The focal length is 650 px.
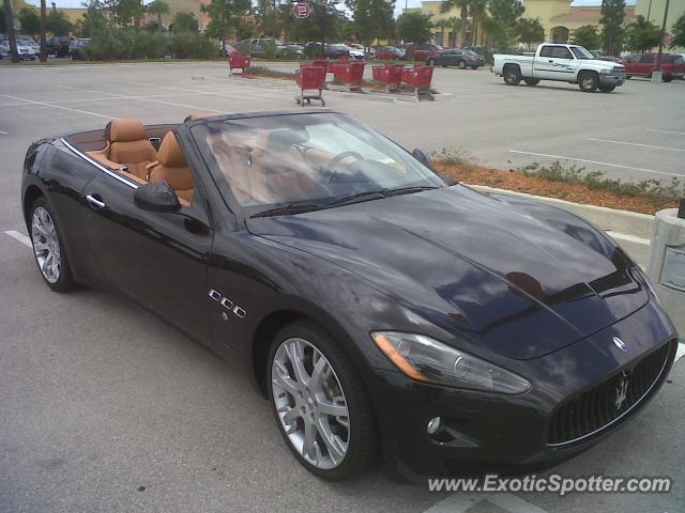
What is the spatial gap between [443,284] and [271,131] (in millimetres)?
1720

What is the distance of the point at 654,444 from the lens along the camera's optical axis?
9.95ft

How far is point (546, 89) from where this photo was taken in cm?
2992

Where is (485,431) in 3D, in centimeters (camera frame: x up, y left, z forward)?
(-62, -51, 231)

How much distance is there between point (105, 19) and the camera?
53.0m

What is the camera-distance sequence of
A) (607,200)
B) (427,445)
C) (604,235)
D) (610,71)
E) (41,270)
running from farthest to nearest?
1. (610,71)
2. (607,200)
3. (41,270)
4. (604,235)
5. (427,445)

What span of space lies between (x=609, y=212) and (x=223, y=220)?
4350 millimetres

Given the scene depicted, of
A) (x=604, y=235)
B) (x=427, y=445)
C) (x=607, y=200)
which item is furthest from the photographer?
(x=607, y=200)

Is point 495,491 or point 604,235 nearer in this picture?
point 495,491

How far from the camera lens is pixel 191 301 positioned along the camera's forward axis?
3385 millimetres

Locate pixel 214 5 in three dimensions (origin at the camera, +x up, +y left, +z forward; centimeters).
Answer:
(2549, 1299, 6638)

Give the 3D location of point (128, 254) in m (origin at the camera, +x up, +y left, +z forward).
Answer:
(0.01, 1.26, 3.87)

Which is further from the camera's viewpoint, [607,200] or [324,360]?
[607,200]

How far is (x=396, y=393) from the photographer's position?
2.38 metres

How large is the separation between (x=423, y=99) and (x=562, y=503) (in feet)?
71.2

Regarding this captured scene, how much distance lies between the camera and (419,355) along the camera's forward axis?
7.86ft

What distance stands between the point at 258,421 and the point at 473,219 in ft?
4.92

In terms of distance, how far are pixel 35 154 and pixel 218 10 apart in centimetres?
6677

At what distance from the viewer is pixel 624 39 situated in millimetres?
76562

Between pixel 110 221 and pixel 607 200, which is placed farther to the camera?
pixel 607 200

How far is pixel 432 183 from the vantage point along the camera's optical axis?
396cm

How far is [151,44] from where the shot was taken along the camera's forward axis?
51531mm

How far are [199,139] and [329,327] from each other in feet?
5.24
